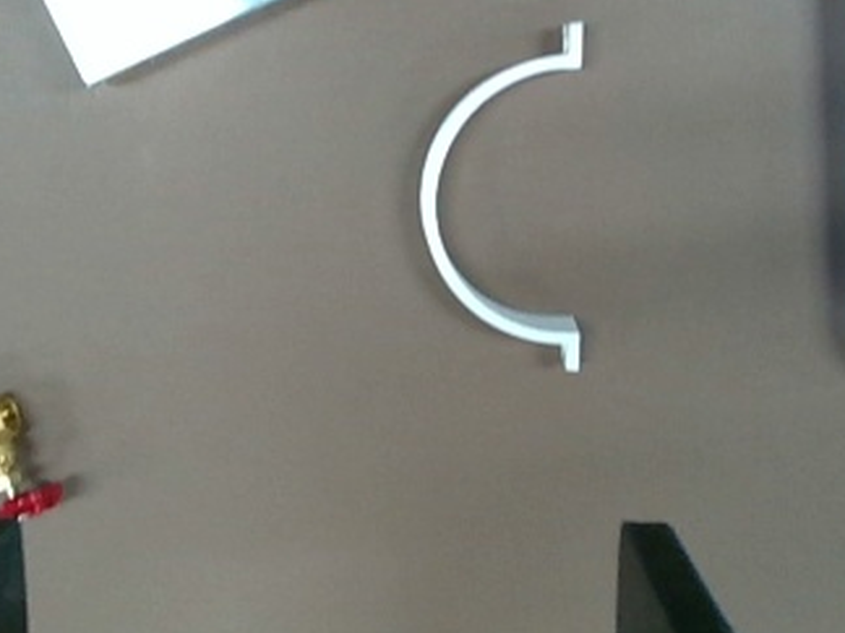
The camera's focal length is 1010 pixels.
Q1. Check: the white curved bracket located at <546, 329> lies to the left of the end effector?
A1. No.

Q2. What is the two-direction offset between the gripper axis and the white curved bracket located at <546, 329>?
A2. 10.4 cm to the right, 5.2 cm down.

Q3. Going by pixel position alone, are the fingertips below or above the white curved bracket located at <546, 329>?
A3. Below.

